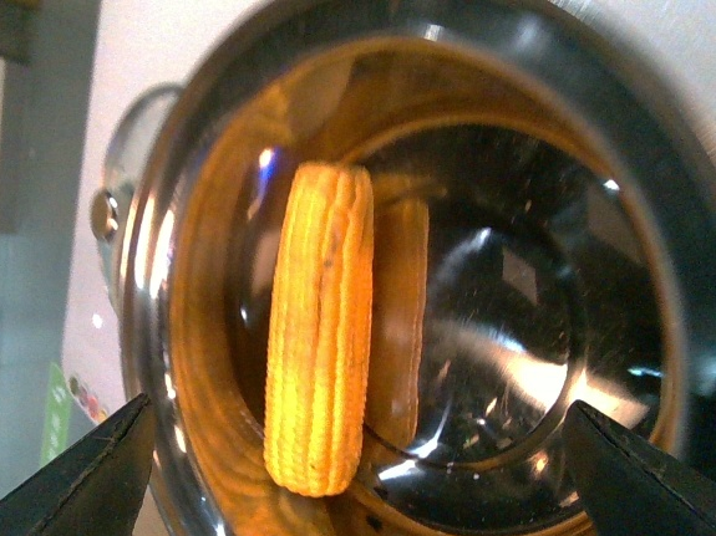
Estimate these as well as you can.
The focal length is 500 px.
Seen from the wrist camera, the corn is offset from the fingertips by 7 mm to the left.
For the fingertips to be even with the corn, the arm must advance 107 mm.
